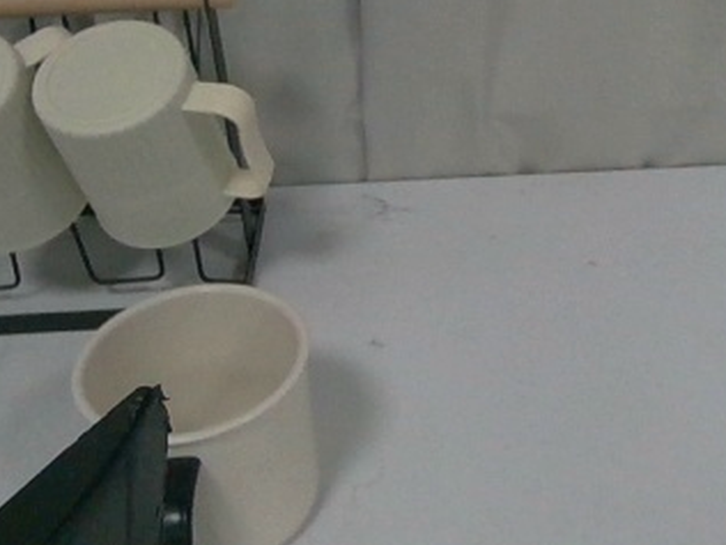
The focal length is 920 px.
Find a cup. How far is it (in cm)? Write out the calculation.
Location: (224, 348)
Opposite edges: (139, 304), (310, 509)
Apparent size = √((310 − 139)² + (509 − 304)²) = 267 px
Physical size ≈ 11.7 cm
Distance = focal length × physical size ÷ apparent size = 920 × 11.7 ÷ 267 = 40.3 cm
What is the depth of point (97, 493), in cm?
8.1
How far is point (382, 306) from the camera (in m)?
0.537
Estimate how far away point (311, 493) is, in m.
0.404
